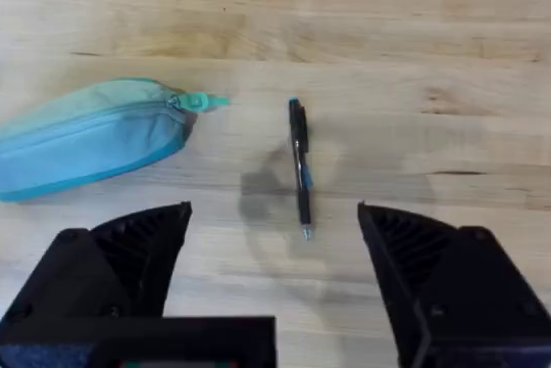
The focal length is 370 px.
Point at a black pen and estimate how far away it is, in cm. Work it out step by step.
Position in the image: (299, 167)
Edges: (296, 98), (306, 237)
Apparent span = √((306 − 296)² + (237 − 98)²) = 139 px
True span ≈ 14.5 cm
Distance from the camera = focal length × true span ÷ apparent span = 370 × 14.5 ÷ 139 = 38.6 cm
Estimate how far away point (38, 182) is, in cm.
37.0
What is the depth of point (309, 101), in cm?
38.5
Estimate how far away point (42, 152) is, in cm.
32.3
